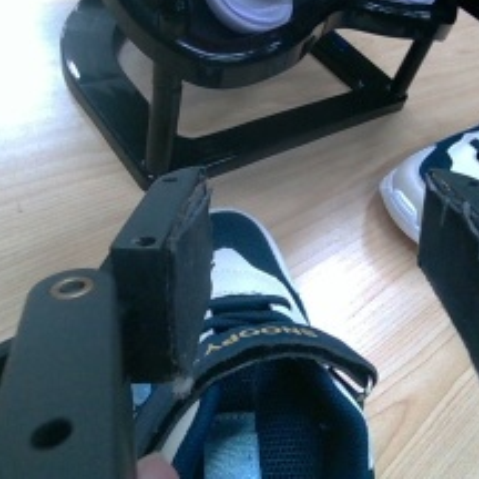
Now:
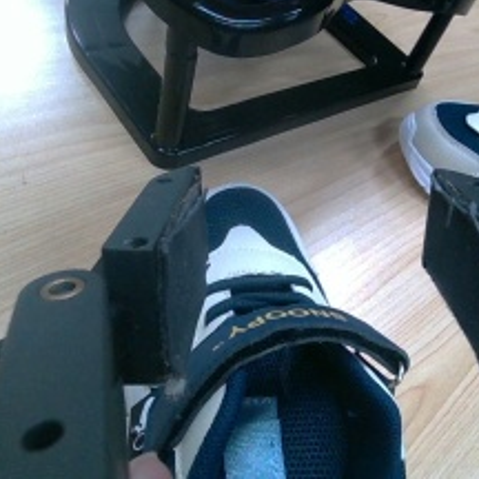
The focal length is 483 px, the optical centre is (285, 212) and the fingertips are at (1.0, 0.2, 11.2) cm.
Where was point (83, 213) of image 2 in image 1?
[75, 239]
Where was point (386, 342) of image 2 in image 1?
[357, 357]
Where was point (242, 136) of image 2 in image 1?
[231, 161]
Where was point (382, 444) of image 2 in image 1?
[351, 457]
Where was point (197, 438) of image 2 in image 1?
[171, 454]
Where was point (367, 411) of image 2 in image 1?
[336, 423]
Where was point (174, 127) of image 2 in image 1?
[163, 154]
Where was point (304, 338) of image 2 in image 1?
[275, 354]
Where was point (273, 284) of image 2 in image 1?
[253, 304]
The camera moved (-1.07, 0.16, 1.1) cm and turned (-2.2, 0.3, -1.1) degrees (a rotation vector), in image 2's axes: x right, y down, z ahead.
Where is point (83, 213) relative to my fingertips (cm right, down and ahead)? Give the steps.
Same point in image 1: (75, 239)
Lens distortion: small
Without the rotation = (75, 239) rotated by (2.2, -0.3, 1.1) degrees = (72, 216)
Disparity in x = 72 - 83 = -11 px
Pixels from centre = 72 - 285 = -213 px
Depth = (focal length * move right - pixels from centre * move ahead) / disparity = (483 * (-1.07) - (-213) * 1.1) / (-11) = (-516.81 - (-234.3)) / (-11) = -282.51 / (-11) = 25.7 cm
Right of the camera ≈ -10.9 cm
Down from the camera ≈ 0.1 cm
Offset = (right, down, depth) - fingertips = (-10.9, 0.1, 25.7) - (1.0, 0.2, 11.2) = (-11.9, -0.1, 14.5) cm
Between the fingers? no
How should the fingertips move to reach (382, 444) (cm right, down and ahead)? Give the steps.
Same point in image 1: (351, 457)
Lens distortion: small
Without the rotation = (351, 457) rotated by (2.2, -0.3, 1.1) degrees = (343, 435)
Disparity in x = 343 - 382 = -39 px
Pixels from centre = 343 - 285 = 58 px
Depth = (focal length * move right - pixels from centre * move ahead) / disparity = (483 * (-1.07) - 58 * 1.1) / (-39) = (-516.81 - 63.8) / (-39) = -580.61 / (-39) = 14.9 cm
Right of the camera = (x - centre x) * depth / focal length = (382 - 285) * 14.9 / 483 = 3.0 cm
Down from the camera = (y - centre y) * depth / focal length = (444 - 212) * 14.9 / 483 = 7.2 cm
Offset = (right, down, depth) - fingertips = (3.0, 7.2, 14.9) - (1.0, 0.2, 11.2) = (2.0, 7.0, 3.7) cm
Between the fingers? no
